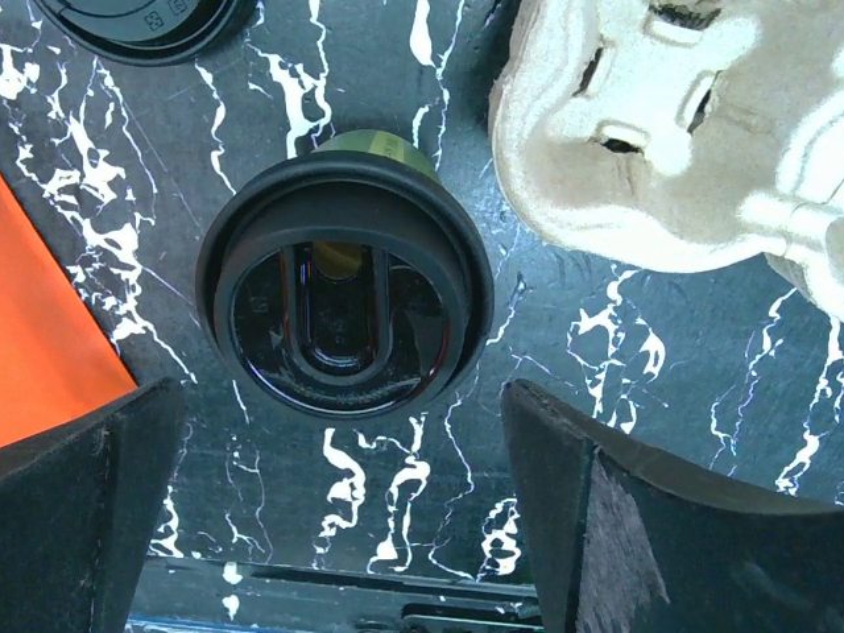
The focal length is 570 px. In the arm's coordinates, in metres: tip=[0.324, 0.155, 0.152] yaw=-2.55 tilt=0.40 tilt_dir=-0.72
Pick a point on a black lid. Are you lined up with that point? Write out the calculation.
Black lid: at (346, 276)
Spot straight below the gripper: (347, 353)
Offset right in the picture ≈ 0.000 m
Offset up in the picture ≈ 0.023 m
Picture right, in the arm's axes = (cos(yaw), sin(yaw)) = (cos(-2.55), sin(-2.55)) = (-0.830, -0.558)
Picture up, in the arm's axes = (-sin(yaw), cos(yaw)) = (0.558, -0.830)
Move = offset right × picture right + offset up × picture up = 0.000 × (-0.830, -0.558) + 0.023 × (0.558, -0.830) = (0.013, -0.019) m
New position = tip + move = (0.324, 0.155) + (0.013, -0.019) = (0.337, 0.136) m
Length of the move = √(0.013² + (-0.019)²) = 0.023 m
Lined up (within 0.02 m)? 0.023 ≥ 0.02, so no
